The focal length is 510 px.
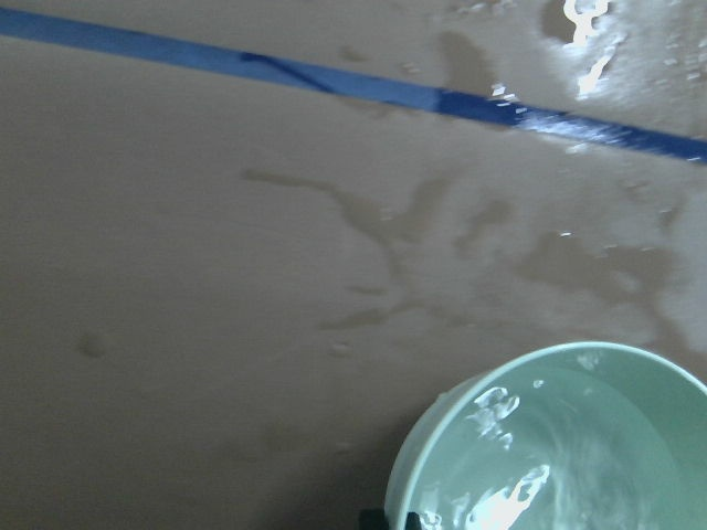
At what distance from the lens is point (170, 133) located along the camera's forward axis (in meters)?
0.18

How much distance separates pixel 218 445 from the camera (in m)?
0.17

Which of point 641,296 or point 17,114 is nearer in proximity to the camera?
point 17,114

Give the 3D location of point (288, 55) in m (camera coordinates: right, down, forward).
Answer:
(-0.024, -0.078, 0.188)

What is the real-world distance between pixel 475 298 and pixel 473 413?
1.62 inches

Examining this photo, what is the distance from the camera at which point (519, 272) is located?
19.4 centimetres

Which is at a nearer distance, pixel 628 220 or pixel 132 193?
pixel 132 193

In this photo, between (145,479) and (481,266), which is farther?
(481,266)

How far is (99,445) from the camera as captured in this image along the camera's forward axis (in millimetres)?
166

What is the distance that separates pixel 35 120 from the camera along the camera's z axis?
17.1 cm

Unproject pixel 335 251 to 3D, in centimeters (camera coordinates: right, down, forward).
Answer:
(-0.7, -0.6, 18.4)

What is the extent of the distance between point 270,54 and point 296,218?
61 millimetres

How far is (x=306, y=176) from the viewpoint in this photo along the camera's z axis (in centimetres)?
18.5

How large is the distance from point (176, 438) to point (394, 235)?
0.335 ft

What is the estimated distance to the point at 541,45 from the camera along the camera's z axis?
204 millimetres

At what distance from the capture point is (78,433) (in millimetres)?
165

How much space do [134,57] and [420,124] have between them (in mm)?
104

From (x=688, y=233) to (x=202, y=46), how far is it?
201 millimetres

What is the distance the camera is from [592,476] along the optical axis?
7.26 inches

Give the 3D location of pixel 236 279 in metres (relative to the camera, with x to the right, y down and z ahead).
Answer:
(-0.040, 0.004, 0.178)

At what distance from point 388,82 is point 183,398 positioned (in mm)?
135
